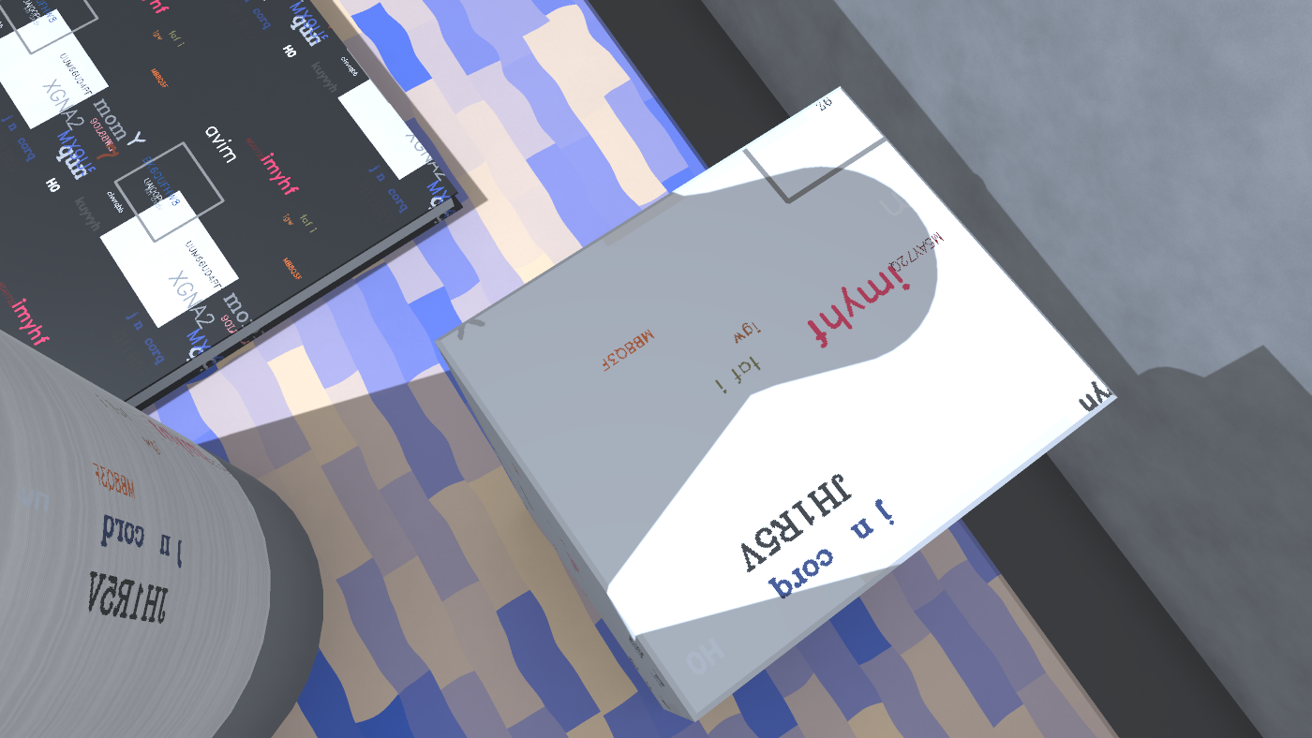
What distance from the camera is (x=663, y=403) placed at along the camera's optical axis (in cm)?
14.1

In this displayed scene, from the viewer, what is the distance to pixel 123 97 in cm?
29.1

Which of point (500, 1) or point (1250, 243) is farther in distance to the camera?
point (1250, 243)

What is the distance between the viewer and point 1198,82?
0.547 m

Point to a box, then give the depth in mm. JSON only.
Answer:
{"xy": [765, 397], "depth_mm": 142}

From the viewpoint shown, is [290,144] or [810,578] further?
[290,144]

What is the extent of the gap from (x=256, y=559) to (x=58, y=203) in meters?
0.140

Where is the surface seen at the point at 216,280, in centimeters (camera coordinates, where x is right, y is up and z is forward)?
(-12.3, 2.5, 27.3)

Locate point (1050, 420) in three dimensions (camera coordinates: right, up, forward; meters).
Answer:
(0.057, -0.008, 0.142)

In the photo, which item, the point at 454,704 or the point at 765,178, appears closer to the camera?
the point at 765,178

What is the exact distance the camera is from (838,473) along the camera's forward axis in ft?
0.454

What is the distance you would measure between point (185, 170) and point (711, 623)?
0.229 m

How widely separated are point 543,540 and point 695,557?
5.29 inches

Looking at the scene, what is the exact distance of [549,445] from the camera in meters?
0.139

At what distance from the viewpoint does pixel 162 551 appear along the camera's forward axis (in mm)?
167

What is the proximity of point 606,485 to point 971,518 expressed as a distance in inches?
32.07

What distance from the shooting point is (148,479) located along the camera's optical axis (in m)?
0.169

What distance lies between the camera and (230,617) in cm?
19.5
